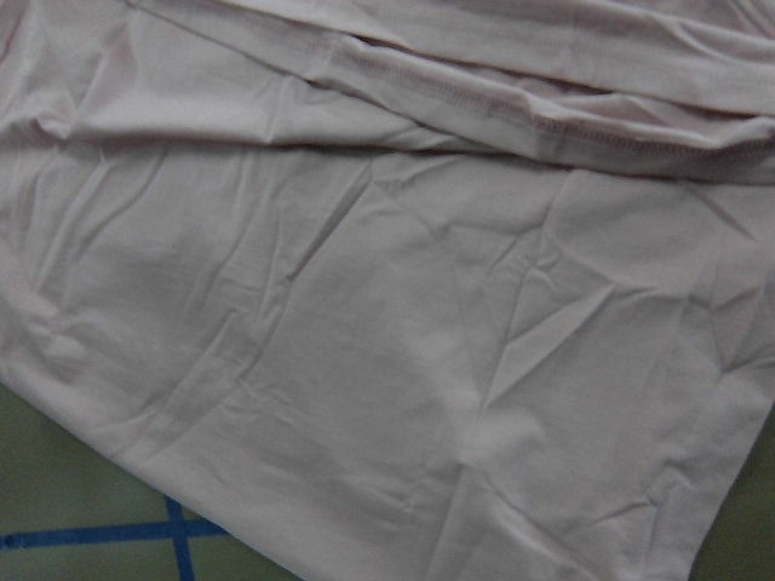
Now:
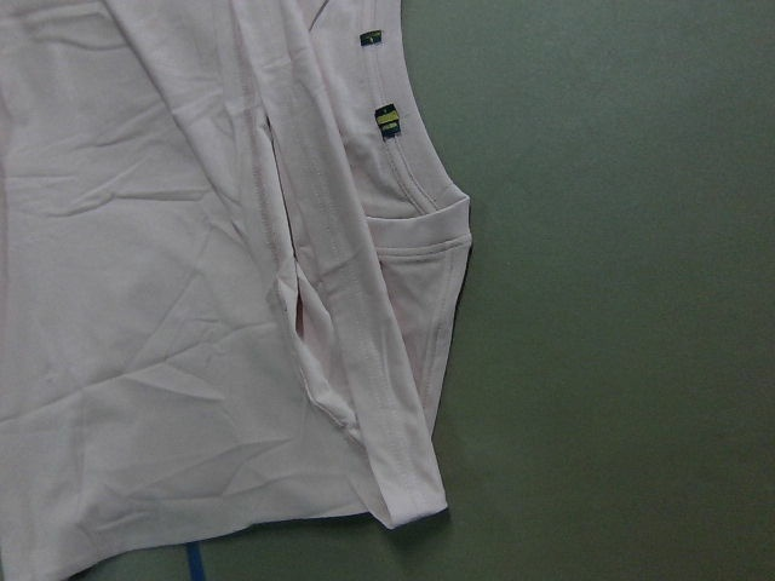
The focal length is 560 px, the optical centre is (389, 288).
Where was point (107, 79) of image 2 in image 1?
out of view
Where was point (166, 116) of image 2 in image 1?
out of view
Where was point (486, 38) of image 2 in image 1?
out of view
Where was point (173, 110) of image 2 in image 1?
out of view
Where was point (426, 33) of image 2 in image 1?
out of view
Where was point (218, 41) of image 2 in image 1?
out of view
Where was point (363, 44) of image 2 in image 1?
out of view
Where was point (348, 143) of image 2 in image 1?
out of view
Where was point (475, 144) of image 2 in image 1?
out of view
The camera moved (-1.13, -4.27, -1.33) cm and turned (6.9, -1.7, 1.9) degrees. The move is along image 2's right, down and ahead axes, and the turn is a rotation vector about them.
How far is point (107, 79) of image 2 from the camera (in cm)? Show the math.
Same point in image 1: out of view, so can't triangulate
Depth ≈ 37.3 cm
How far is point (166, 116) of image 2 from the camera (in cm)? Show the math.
Same point in image 1: out of view, so can't triangulate
Depth ≈ 35.5 cm
